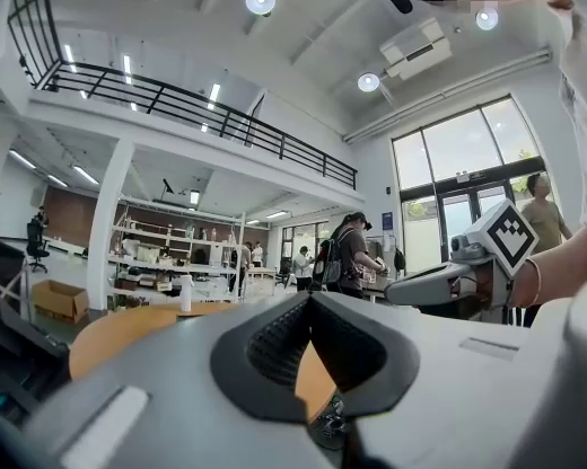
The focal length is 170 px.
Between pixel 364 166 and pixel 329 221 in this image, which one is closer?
pixel 364 166

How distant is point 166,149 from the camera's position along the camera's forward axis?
1.988 m

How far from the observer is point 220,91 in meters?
3.910

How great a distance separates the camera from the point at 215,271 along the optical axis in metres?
2.548

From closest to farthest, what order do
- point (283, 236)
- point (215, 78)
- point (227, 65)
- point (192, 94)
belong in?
point (192, 94) → point (227, 65) → point (215, 78) → point (283, 236)

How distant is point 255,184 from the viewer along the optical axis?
3617 millimetres

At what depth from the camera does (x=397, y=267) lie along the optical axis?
3.390 meters

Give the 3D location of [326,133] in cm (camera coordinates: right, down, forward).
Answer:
(92.2, -289.4, 429.3)

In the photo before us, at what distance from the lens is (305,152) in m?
3.702

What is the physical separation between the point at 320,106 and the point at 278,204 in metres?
3.152

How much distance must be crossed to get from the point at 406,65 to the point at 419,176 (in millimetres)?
2760

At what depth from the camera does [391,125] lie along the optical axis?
361.5 cm

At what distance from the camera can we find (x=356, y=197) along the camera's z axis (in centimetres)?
427.3

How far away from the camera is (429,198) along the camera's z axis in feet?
10.687

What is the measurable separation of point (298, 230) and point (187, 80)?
6.223 m

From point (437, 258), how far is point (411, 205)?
1.439 meters

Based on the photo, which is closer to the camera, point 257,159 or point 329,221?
point 257,159

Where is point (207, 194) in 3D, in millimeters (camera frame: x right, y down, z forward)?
(-2293, -1004, 4220)

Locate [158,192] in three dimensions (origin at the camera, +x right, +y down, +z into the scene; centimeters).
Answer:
(-405.7, -113.1, 435.9)

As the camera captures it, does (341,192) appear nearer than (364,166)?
Yes

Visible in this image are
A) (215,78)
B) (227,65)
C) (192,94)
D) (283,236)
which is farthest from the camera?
(283,236)

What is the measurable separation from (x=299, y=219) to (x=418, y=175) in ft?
13.852

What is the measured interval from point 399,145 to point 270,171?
3.781 metres
